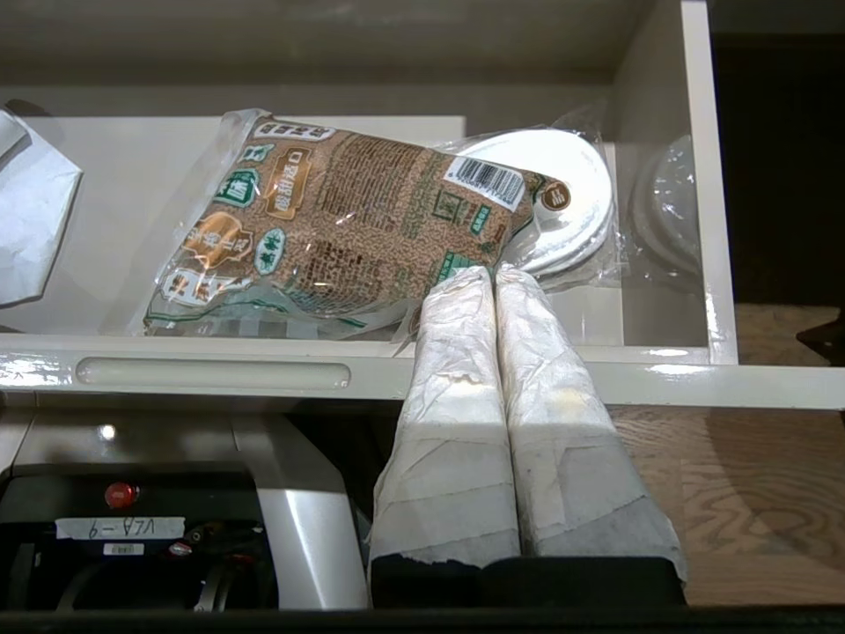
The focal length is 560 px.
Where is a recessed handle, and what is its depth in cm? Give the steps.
Location: (214, 372)
Edges: (76, 371), (350, 376)
Span in the image = √((350 − 76)² + (376 − 371)²) = 274 px
Actual span ≈ 9.8 cm
Distance from the camera = focal length × actual span ÷ span in the image = 560 × 9.8 ÷ 274 = 20.0 cm
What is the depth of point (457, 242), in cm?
31.4
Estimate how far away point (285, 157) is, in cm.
33.5
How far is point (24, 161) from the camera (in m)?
0.42
